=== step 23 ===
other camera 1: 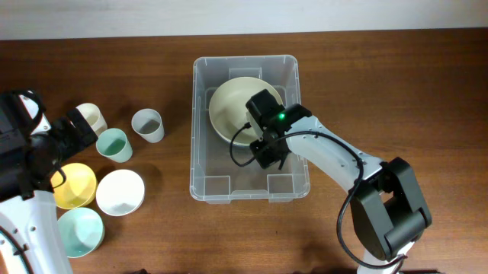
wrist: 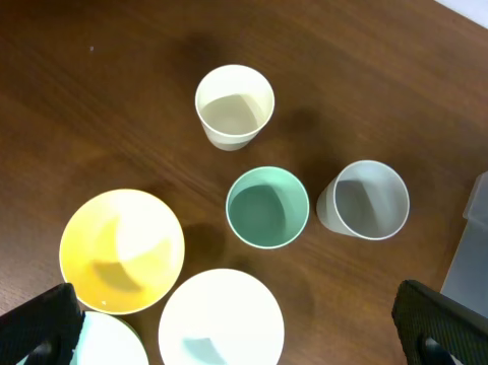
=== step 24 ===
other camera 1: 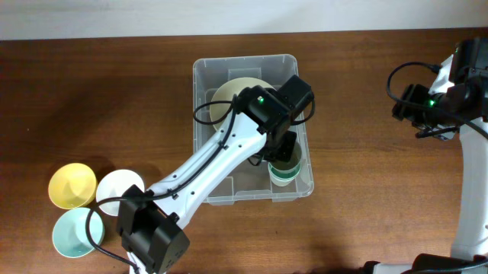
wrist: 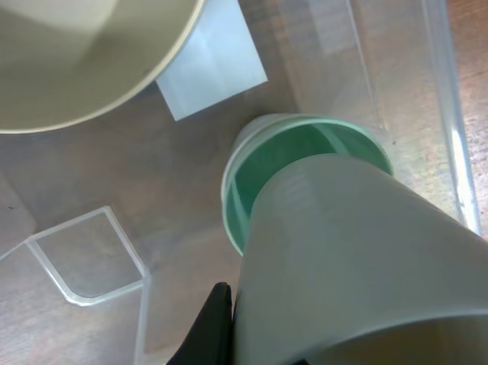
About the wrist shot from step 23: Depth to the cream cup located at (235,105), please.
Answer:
The depth is 38.7 cm.
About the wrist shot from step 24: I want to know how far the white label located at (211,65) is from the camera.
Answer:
22.8 cm from the camera.
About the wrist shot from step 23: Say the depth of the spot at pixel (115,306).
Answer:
Depth: 32.2 cm.
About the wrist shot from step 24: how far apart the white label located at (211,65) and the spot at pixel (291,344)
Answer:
It's about 20.5 cm.
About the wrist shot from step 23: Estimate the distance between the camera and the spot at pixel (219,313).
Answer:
35.8 cm, roughly.
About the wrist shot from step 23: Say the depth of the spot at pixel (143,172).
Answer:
It's roughly 38.6 cm from the lens.
